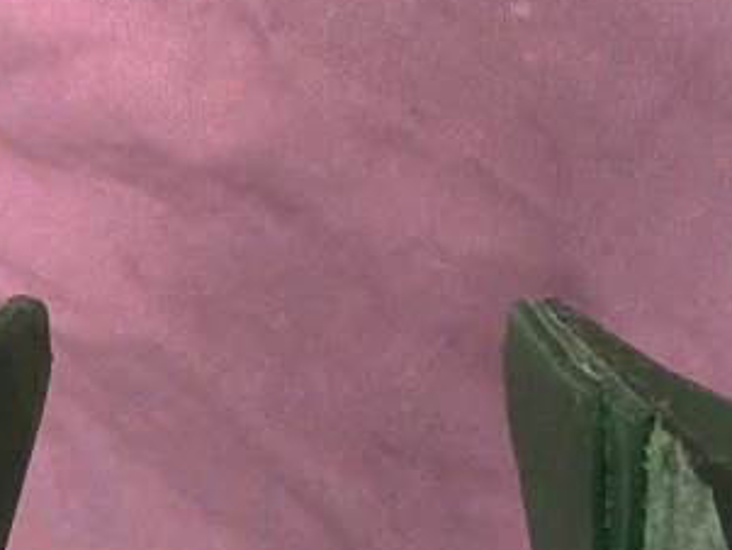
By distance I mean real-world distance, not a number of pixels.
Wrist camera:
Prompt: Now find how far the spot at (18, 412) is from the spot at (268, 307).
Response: 8.6cm.

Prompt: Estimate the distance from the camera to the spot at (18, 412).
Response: 13.2cm.

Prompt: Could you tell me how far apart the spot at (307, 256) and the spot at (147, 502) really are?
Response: 7.4cm.

